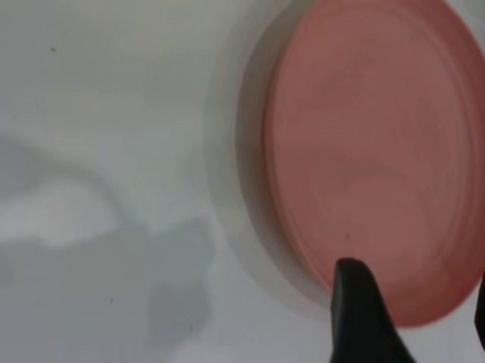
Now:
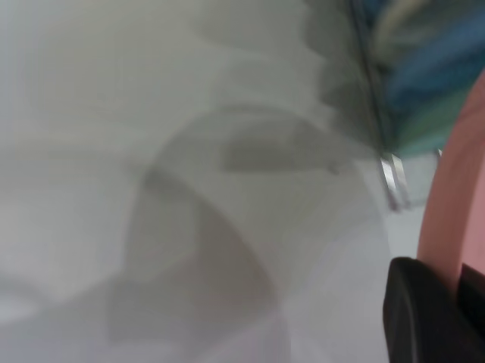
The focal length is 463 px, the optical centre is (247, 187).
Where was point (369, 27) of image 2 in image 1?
out of view
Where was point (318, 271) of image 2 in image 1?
out of view
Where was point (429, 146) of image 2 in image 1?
out of view
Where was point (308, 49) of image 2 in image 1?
out of view
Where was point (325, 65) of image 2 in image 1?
out of view
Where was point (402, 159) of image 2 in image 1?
out of view
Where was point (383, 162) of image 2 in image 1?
out of view
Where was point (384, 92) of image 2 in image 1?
out of view
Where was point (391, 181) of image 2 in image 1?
out of view
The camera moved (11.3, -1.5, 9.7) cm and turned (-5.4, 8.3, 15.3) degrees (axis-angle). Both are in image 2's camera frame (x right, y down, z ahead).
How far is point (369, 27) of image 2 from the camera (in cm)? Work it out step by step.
Match in image 1: out of view, so can't triangulate
Depth ≈ 31.2 cm
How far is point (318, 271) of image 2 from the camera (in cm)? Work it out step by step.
Match in image 1: out of view, so can't triangulate
Depth ≈ 26.5 cm
